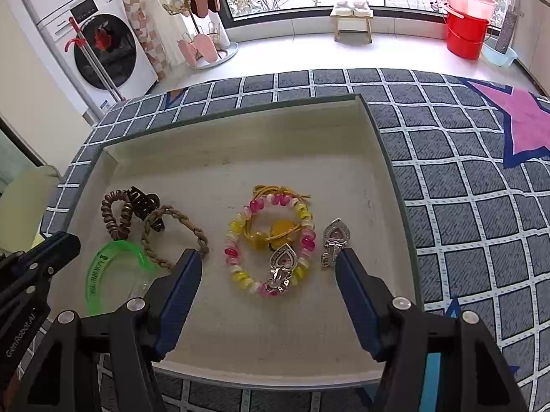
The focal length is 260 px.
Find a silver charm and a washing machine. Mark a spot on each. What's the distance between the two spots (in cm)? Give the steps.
Silver charm: pixel (337, 234), depth: about 16.3 cm
Washing machine: pixel (99, 14), depth: about 99.4 cm
Offset in the image plane: about 147.1 cm
Depth offset = 99.4 - 16.3 = 83.1 cm
Total distance = sqrt(offset in the image plane^2 + depth offset^2) = sqrt(147.1^2 + 83.1^2) = 168.9 cm
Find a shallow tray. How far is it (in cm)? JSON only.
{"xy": [321, 147], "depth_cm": 21.8}
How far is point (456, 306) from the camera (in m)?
0.121
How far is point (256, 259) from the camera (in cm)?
16.8
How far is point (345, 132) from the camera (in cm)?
21.5
